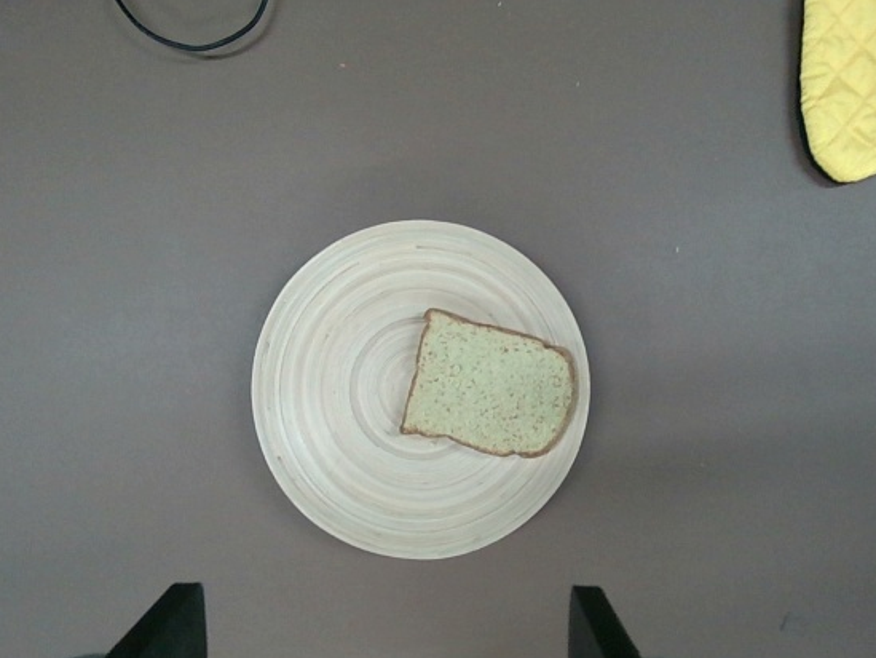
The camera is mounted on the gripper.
How far forward must the end effector still travel before its fingertips come level with the plate at 334,398 in inches?
Answer:
16.4 inches.
Determine the lateral and vertical displacement of the end effector required to align it with the plate at 334,398 in the gripper's frame. (Unit: inches)
Answer:
3.0 inches left / 0.7 inches up.
